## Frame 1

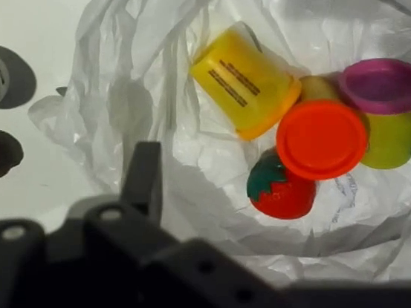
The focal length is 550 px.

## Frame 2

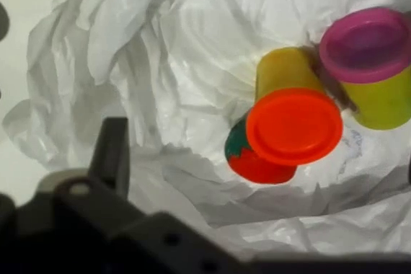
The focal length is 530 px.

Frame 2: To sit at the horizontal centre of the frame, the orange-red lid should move left.
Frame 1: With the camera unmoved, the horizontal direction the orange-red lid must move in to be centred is left.
